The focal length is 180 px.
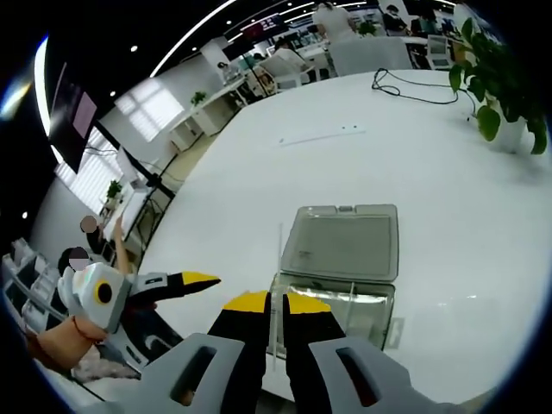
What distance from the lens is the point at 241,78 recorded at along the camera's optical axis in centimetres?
311.3

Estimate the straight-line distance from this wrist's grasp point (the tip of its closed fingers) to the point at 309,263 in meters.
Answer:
0.13

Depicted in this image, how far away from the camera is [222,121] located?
11.649ft

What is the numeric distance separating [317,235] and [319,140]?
0.979 feet

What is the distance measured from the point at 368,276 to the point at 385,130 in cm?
36.2

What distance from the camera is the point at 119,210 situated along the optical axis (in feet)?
5.59

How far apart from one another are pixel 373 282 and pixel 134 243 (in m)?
2.83

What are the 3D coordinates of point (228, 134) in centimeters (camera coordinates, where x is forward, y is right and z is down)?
(83.6, -23.7, -38.1)

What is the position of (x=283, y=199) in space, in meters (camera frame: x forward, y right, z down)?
(0.387, 0.015, -0.025)

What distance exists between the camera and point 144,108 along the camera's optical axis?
346.3 centimetres

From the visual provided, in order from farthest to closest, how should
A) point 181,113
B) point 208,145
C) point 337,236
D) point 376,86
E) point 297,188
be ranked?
point 181,113
point 208,145
point 376,86
point 297,188
point 337,236

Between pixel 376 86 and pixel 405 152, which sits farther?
pixel 376 86

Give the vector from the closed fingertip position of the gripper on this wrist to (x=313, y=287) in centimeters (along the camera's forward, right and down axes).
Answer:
(12.1, 5.0, 5.0)

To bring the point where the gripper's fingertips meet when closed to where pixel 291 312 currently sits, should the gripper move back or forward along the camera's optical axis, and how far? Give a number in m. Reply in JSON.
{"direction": "back", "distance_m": 0.041}

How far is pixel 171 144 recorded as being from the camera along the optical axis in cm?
424.6

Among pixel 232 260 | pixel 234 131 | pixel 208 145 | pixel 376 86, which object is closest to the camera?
pixel 232 260

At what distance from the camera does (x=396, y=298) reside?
0.18 m

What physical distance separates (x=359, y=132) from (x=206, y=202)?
1.585 feet

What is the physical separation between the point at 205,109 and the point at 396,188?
3.94 meters

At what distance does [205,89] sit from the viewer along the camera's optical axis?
4.74 m

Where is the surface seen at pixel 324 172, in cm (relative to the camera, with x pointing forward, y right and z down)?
(37.7, 10.4, -8.4)

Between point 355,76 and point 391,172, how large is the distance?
71.9 cm

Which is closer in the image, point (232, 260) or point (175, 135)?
point (232, 260)

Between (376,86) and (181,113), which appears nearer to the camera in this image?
(376,86)

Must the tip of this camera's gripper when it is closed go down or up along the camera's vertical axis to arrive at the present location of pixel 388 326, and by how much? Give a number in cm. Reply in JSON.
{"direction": "down", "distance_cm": 6.1}

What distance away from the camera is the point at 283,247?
12.49 inches

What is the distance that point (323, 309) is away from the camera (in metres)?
0.09
